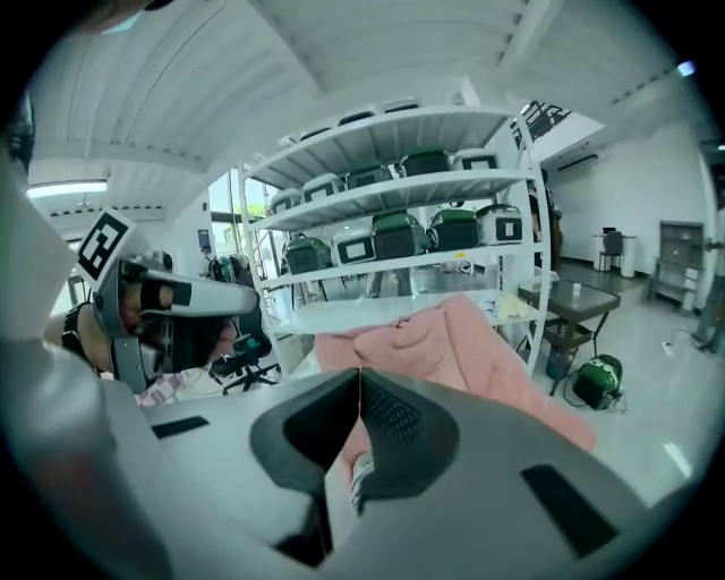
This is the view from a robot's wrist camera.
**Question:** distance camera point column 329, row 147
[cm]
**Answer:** ~96.3 centimetres

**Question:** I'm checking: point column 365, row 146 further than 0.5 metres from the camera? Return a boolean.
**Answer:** true

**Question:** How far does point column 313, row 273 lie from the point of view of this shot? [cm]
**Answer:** ~105.4 centimetres

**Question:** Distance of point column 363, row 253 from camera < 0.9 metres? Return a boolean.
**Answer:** false

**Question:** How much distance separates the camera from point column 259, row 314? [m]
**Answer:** ~1.489 metres

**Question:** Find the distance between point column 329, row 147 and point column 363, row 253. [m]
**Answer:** ~0.776 metres

